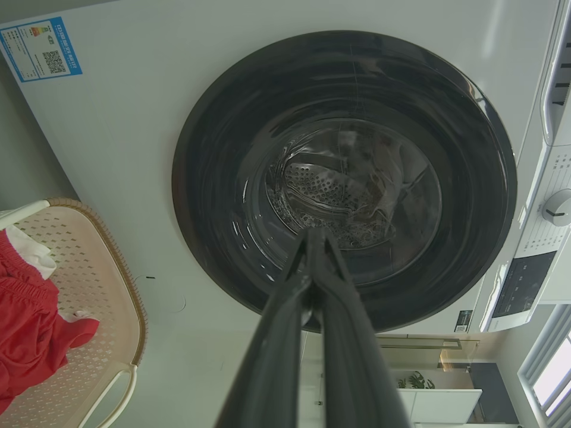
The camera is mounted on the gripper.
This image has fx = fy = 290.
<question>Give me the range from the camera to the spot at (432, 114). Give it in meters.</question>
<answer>Approximately 0.335 m</answer>
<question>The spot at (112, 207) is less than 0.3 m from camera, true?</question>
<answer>Nope</answer>
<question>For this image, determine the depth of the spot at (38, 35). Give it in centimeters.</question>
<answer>Approximately 40.0 cm</answer>
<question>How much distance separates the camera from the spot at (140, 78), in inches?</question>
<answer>Approximately 15.8 in</answer>
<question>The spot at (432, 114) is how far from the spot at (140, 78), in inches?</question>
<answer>Approximately 14.9 in</answer>
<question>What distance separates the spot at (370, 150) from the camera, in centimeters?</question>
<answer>Approximately 41.6 cm</answer>
